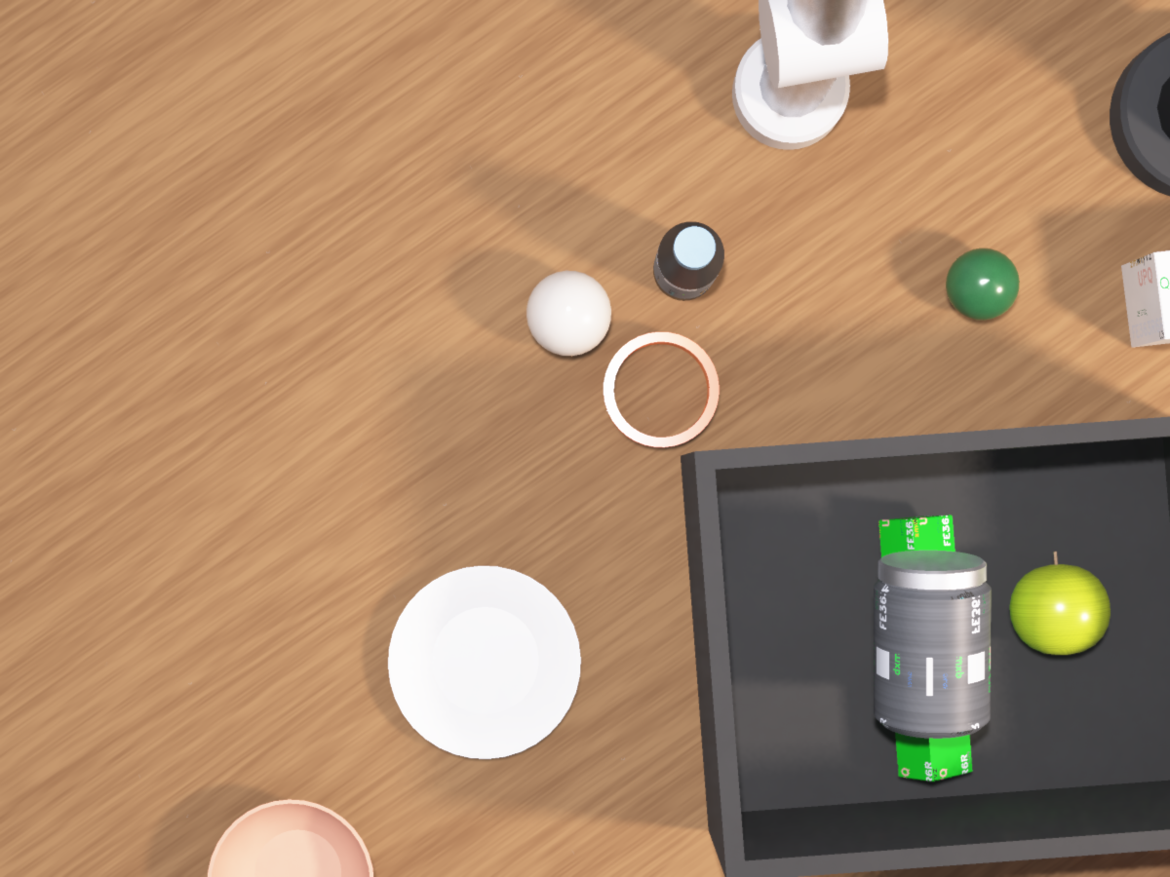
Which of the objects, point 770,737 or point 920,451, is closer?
point 920,451

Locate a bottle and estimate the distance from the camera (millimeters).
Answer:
(688, 260), 1197 millimeters

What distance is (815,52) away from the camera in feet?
3.640

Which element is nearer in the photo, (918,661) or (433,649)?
(918,661)

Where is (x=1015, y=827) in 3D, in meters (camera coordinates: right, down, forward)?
(0.310, 0.280, 1.184)

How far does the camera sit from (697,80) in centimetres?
132.9

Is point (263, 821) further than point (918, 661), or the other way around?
point (263, 821)

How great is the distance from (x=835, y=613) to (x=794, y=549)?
61 millimetres

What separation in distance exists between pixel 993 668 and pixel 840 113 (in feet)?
1.501

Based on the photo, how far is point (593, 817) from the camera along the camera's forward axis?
4.307 ft

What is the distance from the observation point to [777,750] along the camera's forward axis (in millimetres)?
1311

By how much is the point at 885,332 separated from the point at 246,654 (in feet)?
1.884

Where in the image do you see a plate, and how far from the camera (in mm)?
(484, 662), 1312 mm

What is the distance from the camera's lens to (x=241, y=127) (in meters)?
1.328

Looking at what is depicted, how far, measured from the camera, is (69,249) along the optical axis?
1325 mm

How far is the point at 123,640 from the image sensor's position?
1317 mm

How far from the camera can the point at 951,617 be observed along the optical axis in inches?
45.95

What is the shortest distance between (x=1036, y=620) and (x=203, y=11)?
816 millimetres

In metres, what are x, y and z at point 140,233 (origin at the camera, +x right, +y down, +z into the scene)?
(-0.358, -0.165, 1.326)
